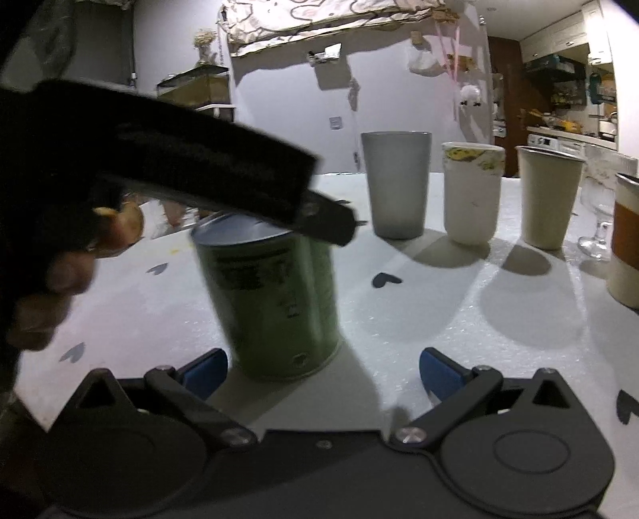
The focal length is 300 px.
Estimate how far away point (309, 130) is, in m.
1.203
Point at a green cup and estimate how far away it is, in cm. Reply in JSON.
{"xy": [274, 304], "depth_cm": 12.9}
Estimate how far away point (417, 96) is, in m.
1.018
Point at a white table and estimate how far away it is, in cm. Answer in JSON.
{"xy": [460, 320], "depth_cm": 18.7}
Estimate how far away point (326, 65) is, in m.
1.026
